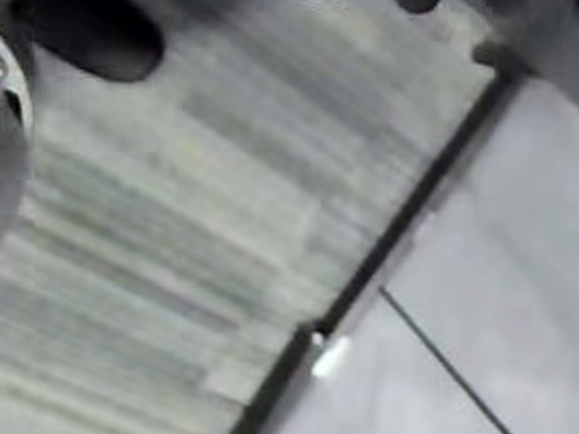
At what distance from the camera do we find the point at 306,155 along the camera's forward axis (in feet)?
2.183

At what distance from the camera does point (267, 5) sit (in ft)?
1.988

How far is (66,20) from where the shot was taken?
1.839 ft

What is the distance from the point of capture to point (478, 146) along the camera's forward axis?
62.4 centimetres

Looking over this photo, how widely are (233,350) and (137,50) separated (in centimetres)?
31.1

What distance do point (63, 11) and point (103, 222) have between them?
187mm

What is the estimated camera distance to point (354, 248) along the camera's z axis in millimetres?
711

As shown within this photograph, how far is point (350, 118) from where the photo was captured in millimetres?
662

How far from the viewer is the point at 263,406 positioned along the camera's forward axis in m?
0.729

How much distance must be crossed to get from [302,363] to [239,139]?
0.774 feet

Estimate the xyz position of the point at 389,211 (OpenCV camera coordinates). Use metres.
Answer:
(0.105, -0.005, 0.707)

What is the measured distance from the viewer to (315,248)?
27.53 inches

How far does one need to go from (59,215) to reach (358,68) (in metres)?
0.290

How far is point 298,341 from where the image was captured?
73.2cm

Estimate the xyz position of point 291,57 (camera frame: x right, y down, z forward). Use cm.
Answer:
(0.1, -15.0, 62.8)

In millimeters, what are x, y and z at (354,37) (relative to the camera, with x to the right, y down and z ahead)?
(61, -175, 635)
